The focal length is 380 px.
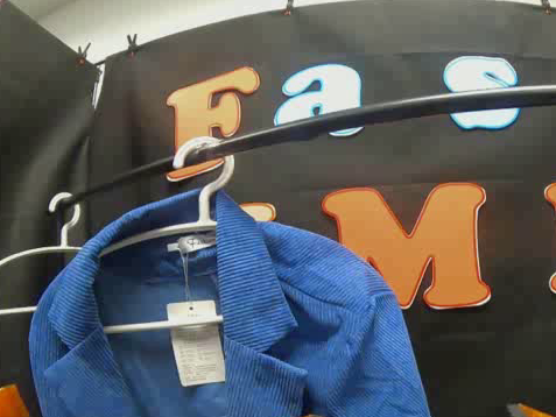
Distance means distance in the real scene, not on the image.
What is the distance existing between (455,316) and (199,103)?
89.2cm

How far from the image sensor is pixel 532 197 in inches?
28.00

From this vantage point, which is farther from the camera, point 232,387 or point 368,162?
point 368,162

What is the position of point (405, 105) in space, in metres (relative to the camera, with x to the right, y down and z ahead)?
(0.092, -0.093, 0.269)

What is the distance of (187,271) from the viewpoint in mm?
361

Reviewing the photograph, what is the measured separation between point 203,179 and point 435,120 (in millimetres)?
592

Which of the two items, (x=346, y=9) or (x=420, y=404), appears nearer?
(x=420, y=404)

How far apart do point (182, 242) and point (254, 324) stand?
0.115 meters

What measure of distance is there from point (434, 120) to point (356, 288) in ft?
2.110

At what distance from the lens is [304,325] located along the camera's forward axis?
1.098 ft

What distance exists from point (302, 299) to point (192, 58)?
93.3 centimetres

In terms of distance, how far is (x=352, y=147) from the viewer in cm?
85.9

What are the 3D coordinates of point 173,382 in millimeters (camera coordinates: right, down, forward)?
(-122, 191, 340)

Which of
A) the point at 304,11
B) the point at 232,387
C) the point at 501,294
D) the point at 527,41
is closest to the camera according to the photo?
the point at 232,387

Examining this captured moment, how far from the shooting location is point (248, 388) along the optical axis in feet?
0.987

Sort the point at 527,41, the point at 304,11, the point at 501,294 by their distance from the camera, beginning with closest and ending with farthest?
the point at 501,294, the point at 527,41, the point at 304,11

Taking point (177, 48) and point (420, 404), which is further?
point (177, 48)

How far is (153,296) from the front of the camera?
355 millimetres

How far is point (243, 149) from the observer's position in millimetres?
355

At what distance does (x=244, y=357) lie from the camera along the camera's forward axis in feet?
1.008

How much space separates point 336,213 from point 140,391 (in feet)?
2.003

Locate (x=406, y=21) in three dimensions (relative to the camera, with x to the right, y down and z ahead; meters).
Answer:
(0.315, -0.637, 0.930)

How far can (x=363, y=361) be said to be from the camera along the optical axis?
0.329 metres
